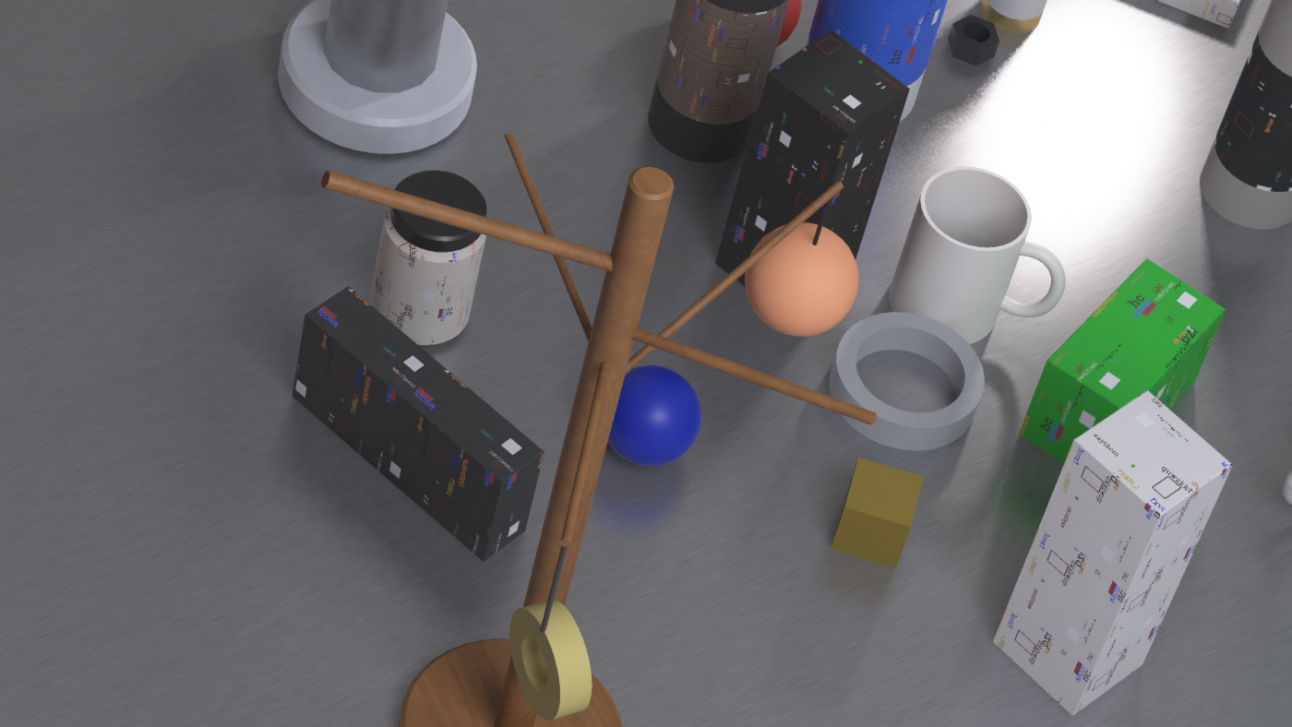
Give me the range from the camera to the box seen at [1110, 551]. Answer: 2.43 m.
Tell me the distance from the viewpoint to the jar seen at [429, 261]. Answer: 2.57 m.
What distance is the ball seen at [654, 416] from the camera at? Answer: 2.56 m.
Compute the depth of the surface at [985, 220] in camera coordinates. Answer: 2.73 m.
